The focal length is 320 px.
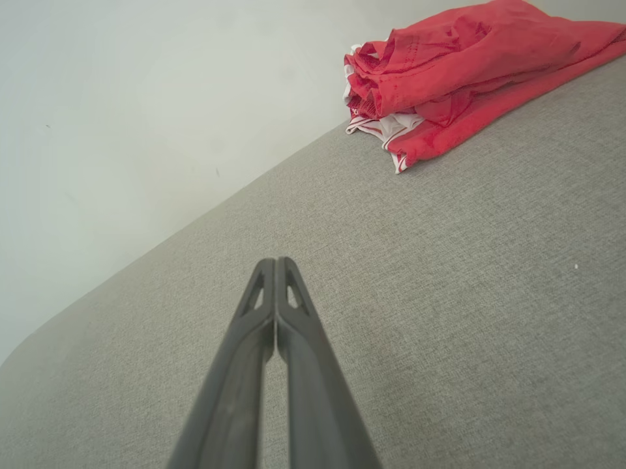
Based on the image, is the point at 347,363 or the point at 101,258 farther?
the point at 101,258

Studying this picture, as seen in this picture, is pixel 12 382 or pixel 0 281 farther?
pixel 0 281

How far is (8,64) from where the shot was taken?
0.48m

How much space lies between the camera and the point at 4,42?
18.52 inches

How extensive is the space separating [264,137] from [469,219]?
1.562 ft

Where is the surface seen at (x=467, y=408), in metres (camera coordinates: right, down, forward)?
(0.072, 0.081, 0.147)

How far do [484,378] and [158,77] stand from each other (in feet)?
2.02

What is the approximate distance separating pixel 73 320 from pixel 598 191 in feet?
1.87

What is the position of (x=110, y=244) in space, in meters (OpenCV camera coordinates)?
(-0.443, 0.021, 0.664)

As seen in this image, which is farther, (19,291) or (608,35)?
(19,291)

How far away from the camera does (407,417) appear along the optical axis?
0.507 ft

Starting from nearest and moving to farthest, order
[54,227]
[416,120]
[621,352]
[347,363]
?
1. [621,352]
2. [347,363]
3. [416,120]
4. [54,227]

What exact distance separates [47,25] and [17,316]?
0.66 metres

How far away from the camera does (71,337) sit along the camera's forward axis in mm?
378

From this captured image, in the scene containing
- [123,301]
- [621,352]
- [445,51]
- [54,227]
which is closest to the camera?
[621,352]

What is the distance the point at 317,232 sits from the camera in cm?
28.2

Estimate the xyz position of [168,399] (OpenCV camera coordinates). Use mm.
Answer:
(-110, 125, 225)

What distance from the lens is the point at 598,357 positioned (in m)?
0.14

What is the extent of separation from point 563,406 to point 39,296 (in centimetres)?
94.2

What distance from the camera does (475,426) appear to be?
0.14 meters

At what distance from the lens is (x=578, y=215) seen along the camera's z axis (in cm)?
18.8

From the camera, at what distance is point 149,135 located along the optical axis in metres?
0.58

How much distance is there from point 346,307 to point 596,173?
170mm
